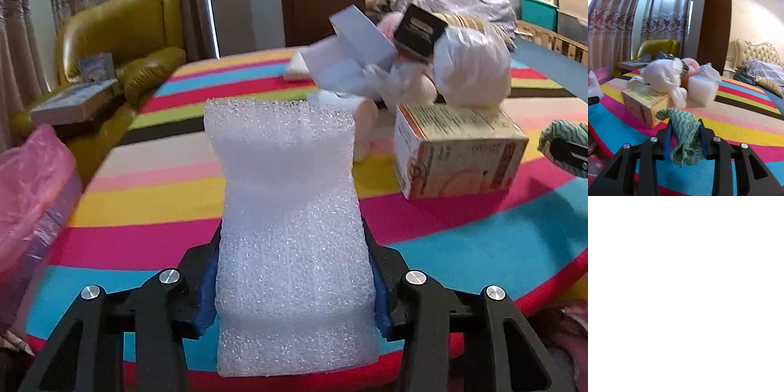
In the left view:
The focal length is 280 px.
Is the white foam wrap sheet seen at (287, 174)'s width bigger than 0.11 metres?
no
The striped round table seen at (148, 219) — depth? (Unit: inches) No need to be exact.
7 inches
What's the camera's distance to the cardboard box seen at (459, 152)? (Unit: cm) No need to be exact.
16 centimetres
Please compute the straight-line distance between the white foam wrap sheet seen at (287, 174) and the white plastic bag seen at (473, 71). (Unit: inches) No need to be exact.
6 inches
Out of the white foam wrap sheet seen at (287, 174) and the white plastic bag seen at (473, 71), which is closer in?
the white foam wrap sheet
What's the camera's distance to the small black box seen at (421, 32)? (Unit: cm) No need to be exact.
20 centimetres
